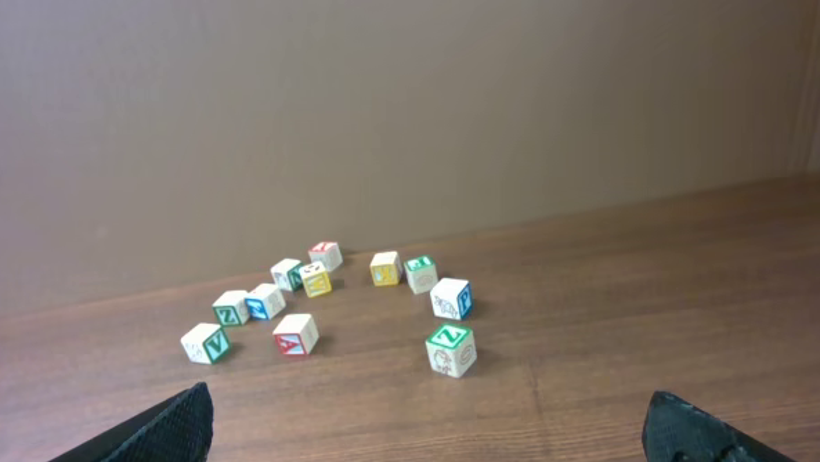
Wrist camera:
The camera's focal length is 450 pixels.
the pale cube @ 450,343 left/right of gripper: right
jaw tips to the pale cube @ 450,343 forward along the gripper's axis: 0.235m
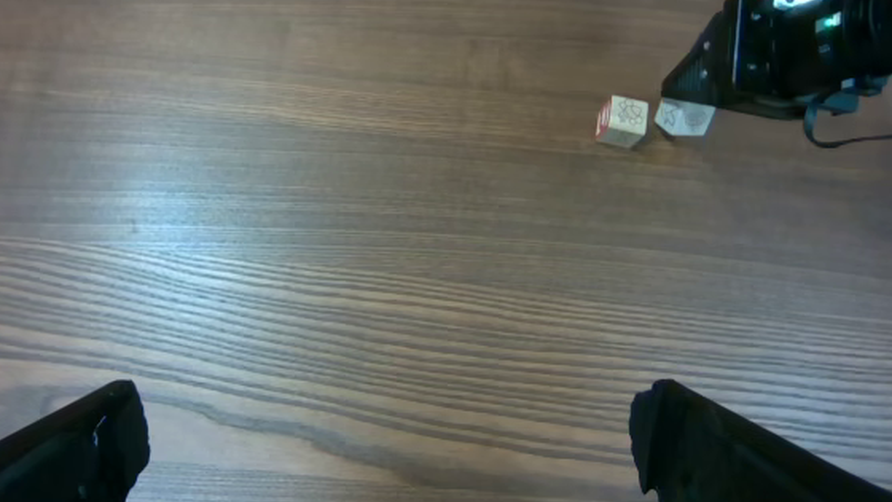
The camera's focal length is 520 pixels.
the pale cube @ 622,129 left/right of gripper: right
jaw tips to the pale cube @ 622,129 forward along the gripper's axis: 0.332m
